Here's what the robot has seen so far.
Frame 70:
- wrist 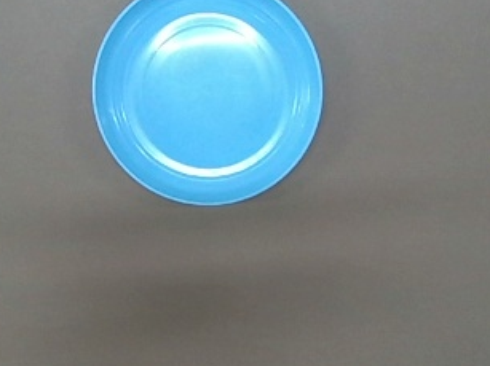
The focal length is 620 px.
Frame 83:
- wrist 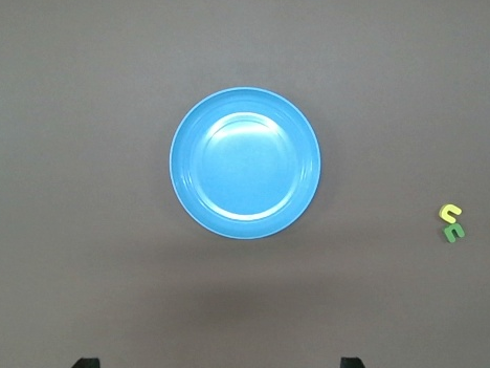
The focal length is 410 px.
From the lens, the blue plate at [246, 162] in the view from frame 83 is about 550 millimeters away.
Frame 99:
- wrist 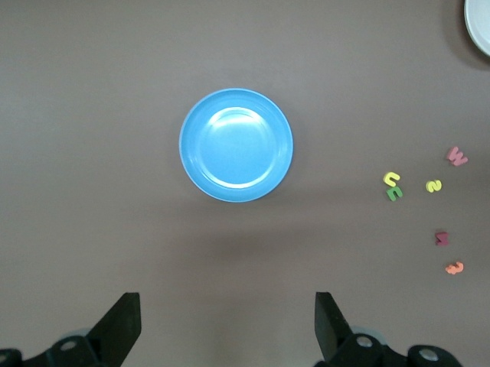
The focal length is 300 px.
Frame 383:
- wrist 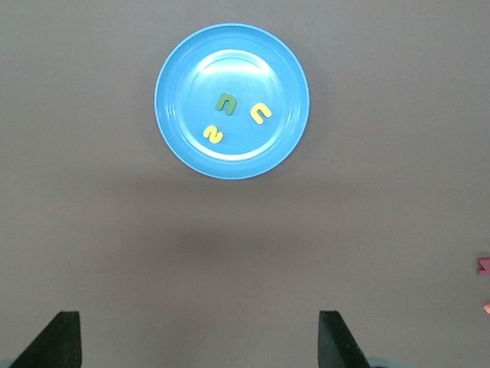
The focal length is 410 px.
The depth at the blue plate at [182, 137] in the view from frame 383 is 530 millimeters.
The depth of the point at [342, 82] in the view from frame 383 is 533 millimeters.
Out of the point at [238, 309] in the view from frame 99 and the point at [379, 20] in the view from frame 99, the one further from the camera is the point at [238, 309] in the view from frame 99.
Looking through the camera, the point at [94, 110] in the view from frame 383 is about 531 millimeters away.
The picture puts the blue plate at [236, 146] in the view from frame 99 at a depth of 533 millimeters.
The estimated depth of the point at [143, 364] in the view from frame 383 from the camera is 619 millimeters.
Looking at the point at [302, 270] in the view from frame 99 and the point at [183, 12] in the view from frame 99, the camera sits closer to the point at [183, 12] in the view from frame 99.
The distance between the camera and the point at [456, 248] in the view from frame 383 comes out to 590 millimeters.
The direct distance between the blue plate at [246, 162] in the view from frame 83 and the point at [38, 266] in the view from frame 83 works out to 334 millimeters.
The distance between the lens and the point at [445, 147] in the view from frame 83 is 552 millimeters.
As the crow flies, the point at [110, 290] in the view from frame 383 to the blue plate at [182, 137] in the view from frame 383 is 254 millimeters.
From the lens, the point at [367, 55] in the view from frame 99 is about 510 millimeters away.
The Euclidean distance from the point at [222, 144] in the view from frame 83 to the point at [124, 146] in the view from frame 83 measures 135 millimeters.
